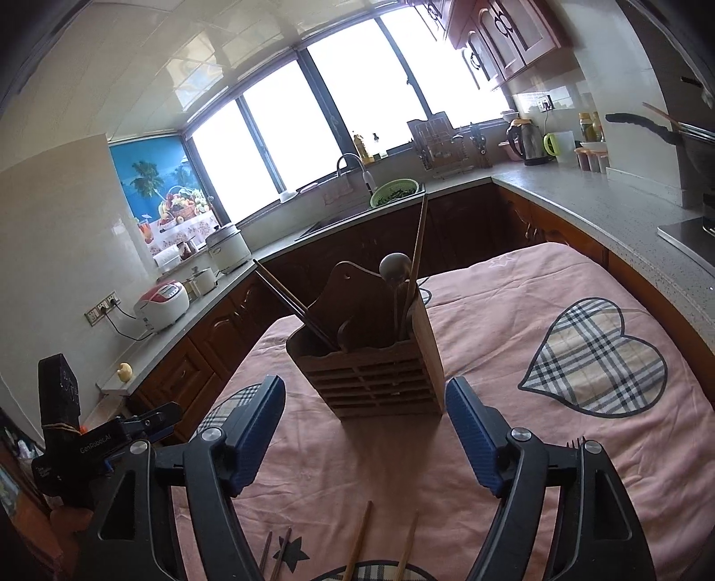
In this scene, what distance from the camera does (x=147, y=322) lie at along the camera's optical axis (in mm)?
1251

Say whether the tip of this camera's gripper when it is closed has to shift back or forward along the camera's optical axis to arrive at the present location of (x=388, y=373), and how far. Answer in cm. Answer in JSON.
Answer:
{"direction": "forward", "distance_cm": 15.1}

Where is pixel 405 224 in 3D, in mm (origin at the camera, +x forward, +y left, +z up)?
(1466, -233, 458)

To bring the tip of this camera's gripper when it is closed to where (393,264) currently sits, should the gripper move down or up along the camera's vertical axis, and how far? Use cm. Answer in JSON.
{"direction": "up", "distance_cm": 8.2}

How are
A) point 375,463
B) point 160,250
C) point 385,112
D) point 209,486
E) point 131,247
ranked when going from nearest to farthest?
point 209,486 → point 375,463 → point 131,247 → point 160,250 → point 385,112

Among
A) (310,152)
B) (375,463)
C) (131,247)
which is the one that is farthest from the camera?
(310,152)

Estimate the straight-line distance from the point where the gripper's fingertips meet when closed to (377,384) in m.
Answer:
0.17

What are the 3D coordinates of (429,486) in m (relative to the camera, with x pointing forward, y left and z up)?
(0.222, -0.065, -0.174)

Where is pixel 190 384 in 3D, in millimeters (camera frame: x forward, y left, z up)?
(1070, 810, -360)

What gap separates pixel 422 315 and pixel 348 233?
1.35m

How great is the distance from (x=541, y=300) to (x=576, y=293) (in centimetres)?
6.3

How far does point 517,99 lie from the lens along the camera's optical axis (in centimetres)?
150.3

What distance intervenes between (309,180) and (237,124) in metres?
1.02

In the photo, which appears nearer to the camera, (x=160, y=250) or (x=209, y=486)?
(x=209, y=486)

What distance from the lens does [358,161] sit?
1903 millimetres

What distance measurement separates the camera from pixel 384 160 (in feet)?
6.13

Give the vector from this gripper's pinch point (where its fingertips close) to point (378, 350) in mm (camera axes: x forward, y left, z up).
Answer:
(132, -13, -5)

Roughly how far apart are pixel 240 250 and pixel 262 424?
2.07 metres

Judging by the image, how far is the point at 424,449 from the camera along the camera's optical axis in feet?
0.86

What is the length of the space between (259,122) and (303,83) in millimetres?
573

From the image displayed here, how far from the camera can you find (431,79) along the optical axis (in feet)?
5.50

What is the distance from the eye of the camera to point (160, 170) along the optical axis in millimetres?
1771

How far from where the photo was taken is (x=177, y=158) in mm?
1991

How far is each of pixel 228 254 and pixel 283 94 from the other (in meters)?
1.60

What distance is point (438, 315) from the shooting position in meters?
0.45

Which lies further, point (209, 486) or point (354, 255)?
point (354, 255)

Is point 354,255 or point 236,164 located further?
point 236,164
